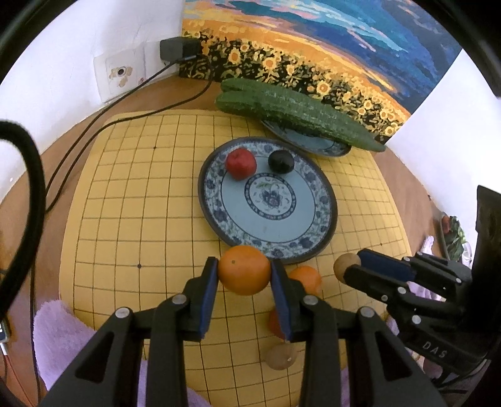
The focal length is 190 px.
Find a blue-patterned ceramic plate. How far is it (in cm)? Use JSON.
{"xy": [286, 215], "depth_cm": 18.9}
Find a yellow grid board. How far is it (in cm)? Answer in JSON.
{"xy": [134, 212], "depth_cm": 16.1}
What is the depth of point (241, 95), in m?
0.196
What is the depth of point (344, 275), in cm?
12.7
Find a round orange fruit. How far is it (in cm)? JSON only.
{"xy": [244, 270], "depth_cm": 10.5}
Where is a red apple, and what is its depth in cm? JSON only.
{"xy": [240, 161], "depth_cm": 17.3}
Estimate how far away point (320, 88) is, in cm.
28.4
